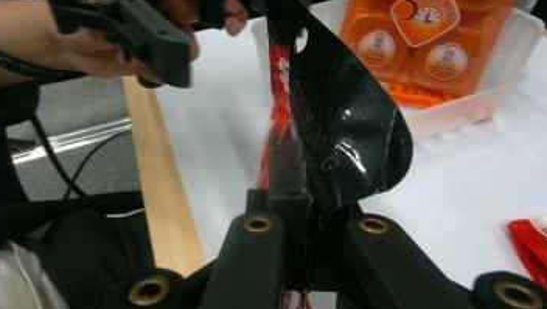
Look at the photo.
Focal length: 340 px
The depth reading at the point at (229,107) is 0.383 m.
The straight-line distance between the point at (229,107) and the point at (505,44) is 0.282 m.
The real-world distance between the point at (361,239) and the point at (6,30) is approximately 0.322 m.
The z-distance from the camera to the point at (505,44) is 0.329 m.
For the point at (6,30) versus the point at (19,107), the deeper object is the point at (19,107).
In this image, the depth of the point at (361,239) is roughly 0.071 m.
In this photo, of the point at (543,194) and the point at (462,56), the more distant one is the point at (462,56).
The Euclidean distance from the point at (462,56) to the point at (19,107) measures 0.478 m.
